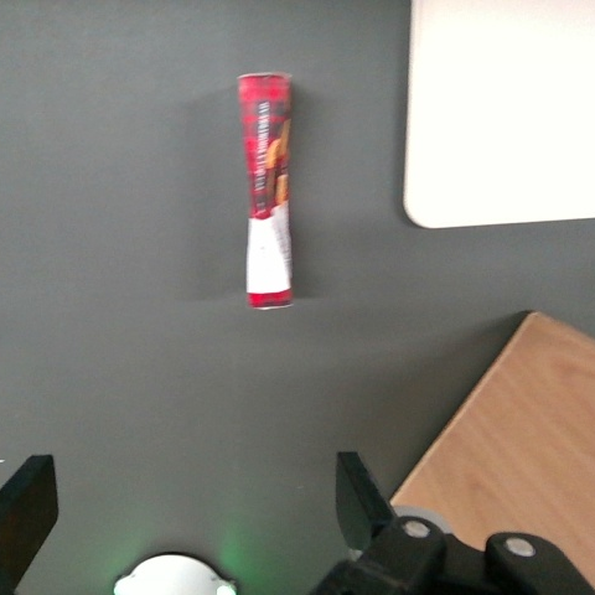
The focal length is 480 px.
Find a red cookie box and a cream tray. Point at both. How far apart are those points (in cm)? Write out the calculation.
Red cookie box: pixel (269, 189), depth: about 43.9 cm
Cream tray: pixel (522, 112), depth: about 48.3 cm
Gap in the image plane: about 27.5 cm
Depth gap = 48.3 - 43.9 = 4.4 cm
Distance = sqrt(gap in the image plane^2 + depth gap^2) = sqrt(27.5^2 + 4.4^2) = 27.8 cm
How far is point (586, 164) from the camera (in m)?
0.50
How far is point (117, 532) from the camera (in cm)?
72.3
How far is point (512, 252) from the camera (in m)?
0.54
